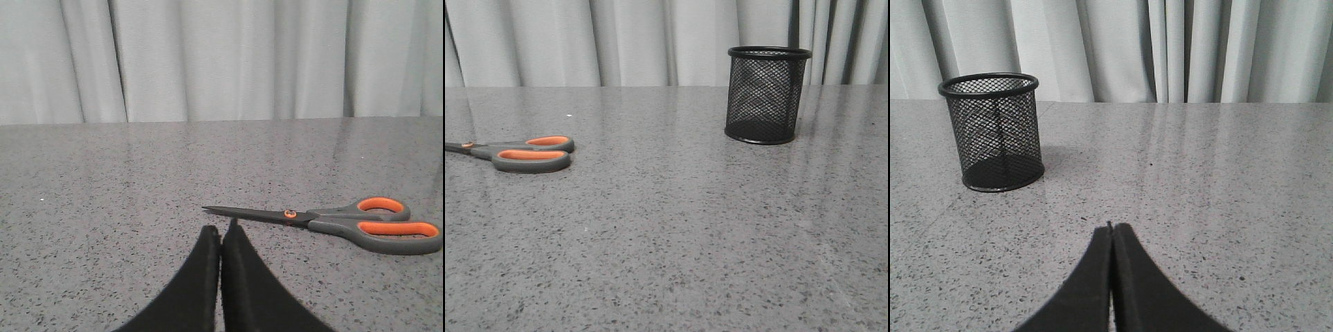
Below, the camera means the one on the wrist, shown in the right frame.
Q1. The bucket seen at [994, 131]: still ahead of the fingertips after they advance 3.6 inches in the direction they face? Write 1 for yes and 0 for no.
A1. 1

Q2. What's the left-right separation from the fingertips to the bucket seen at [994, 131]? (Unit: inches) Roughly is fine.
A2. 4 inches left

